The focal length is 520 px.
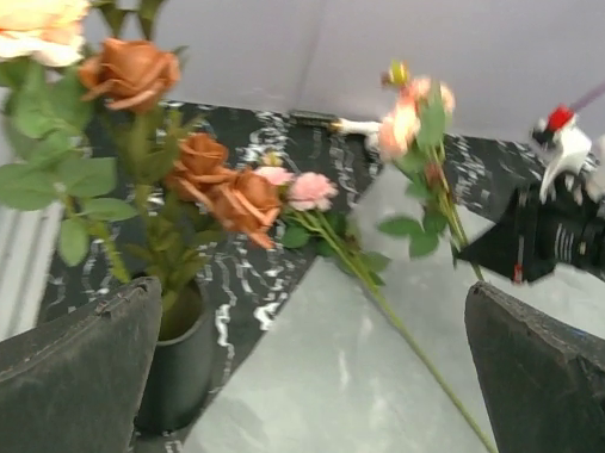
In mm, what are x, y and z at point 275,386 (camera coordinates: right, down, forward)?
(-30, 177, 570)

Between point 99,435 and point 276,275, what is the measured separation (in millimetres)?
555

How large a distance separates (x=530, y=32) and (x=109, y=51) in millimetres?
641

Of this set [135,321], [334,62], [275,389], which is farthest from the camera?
[334,62]

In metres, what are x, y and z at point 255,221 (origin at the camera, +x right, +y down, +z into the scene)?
(-0.029, -0.003, 0.324)

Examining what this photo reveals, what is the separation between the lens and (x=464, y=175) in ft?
2.73

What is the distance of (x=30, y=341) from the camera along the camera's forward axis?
95 millimetres

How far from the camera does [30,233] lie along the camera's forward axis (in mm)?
638

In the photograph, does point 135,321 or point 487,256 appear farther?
point 487,256

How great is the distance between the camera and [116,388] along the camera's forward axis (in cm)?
11.7

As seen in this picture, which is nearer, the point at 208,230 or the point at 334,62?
the point at 208,230

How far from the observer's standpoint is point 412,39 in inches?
28.43

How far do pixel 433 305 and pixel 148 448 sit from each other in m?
0.39

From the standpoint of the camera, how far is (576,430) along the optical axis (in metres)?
0.08

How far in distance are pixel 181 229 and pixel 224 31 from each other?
0.43 metres

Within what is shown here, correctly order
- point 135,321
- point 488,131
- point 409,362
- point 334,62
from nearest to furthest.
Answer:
point 135,321
point 409,362
point 334,62
point 488,131

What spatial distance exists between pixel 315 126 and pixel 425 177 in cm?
28.3

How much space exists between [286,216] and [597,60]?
0.53 meters

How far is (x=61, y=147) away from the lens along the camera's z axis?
29.3cm

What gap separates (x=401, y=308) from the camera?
674mm

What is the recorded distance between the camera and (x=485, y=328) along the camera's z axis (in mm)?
129

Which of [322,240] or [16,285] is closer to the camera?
[16,285]

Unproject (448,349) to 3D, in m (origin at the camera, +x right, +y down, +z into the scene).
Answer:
(0.187, 0.158, 0.653)
